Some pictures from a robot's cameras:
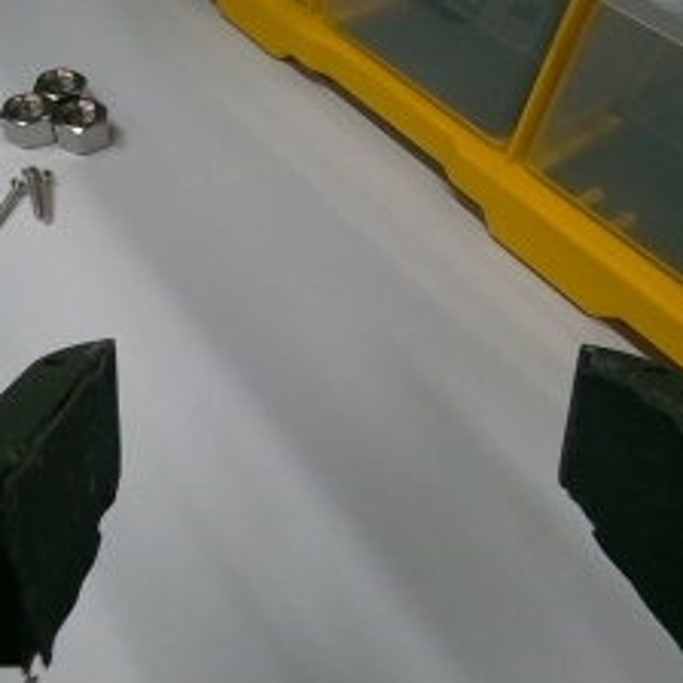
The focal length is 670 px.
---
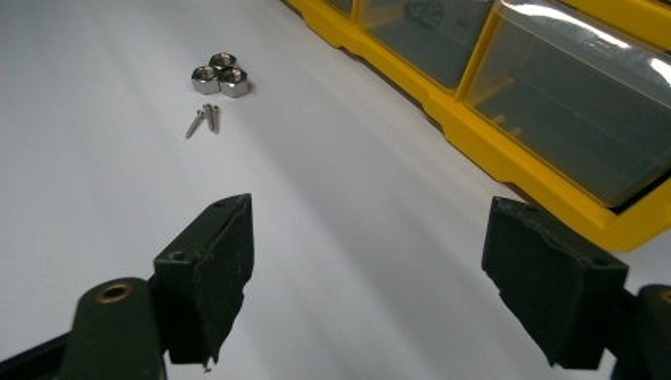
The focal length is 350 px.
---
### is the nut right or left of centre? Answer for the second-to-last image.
left

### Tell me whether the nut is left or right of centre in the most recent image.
left

